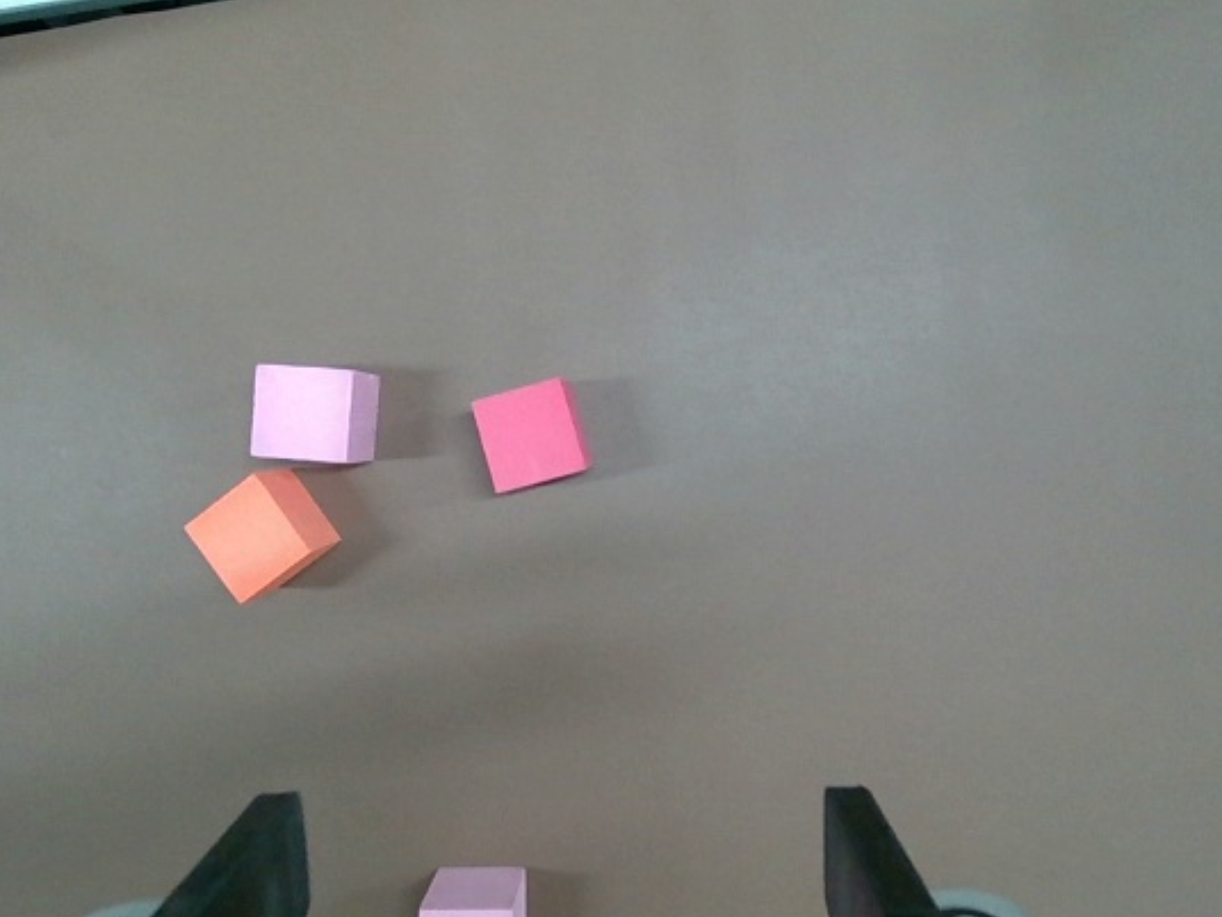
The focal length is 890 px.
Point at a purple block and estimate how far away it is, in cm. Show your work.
Position in the image: (313, 409)
Opposite edges: (255, 410), (377, 418)
Size in pixels = √((377 − 255)² + (418 − 410)²) = 122 px
Physical size ≈ 7.8 cm
Distance from the camera = focal length × physical size ÷ size in pixels = 890 × 7.8 ÷ 122 = 56.9 cm
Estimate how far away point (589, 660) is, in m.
0.618
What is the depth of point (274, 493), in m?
0.563
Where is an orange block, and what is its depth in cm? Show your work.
Position in the image: (263, 532)
Opposite edges: (213, 569), (312, 495)
Size in pixels = √((312 − 213)² + (569 − 495)²) = 124 px
Physical size ≈ 7.7 cm
Distance from the camera = focal length × physical size ÷ size in pixels = 890 × 7.7 ÷ 124 = 55.3 cm
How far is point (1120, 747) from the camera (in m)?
0.606
